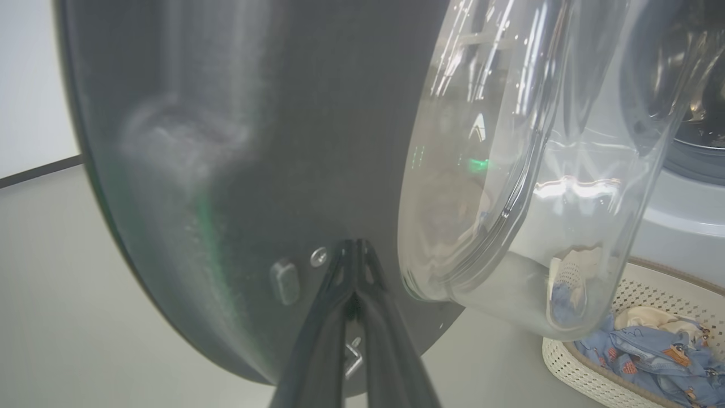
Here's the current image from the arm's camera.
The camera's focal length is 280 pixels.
Would you say point (213, 373) lies more than 20 cm from where the camera is? Yes or no? Answer: yes
depth of point (130, 333)
Report lengths in cm. Roughly is fine. Answer: 52
What's the z-distance of point (653, 230) from the camera in cm? Roughly is fine. Answer: 42
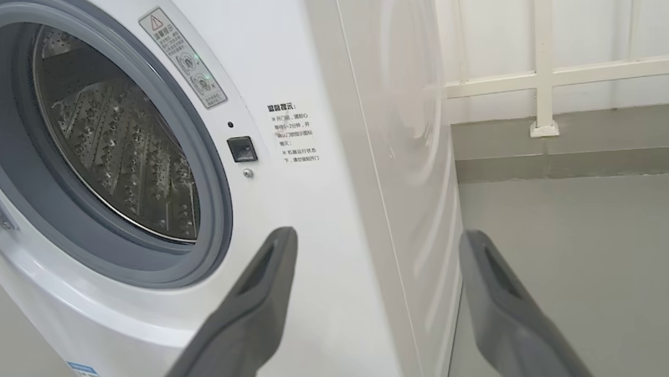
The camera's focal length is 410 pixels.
Would you say point (394, 358) lies more than 100 cm from where the camera is? Yes or no? Answer: no
depth of point (296, 209)
Report lengths in cm. Roughly is fine. Answer: 34
What's the z-distance of point (46, 320) from the camera in cm? Roughly is fine. Answer: 62
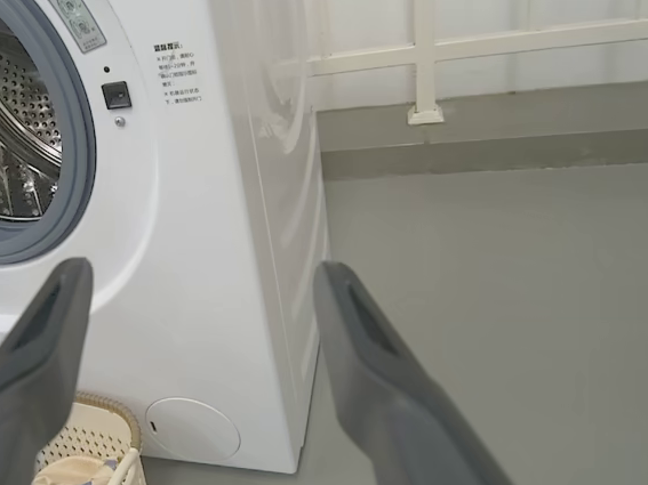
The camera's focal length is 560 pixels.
Would you say point (176, 329) lies more than 100 cm from where the camera is? Yes or no? Answer: no
depth of point (584, 396)
Report lengths in cm. Roughly is fine. Answer: 74
What's the z-distance of point (240, 484) from the camera in cm? Roughly is fine. Answer: 65
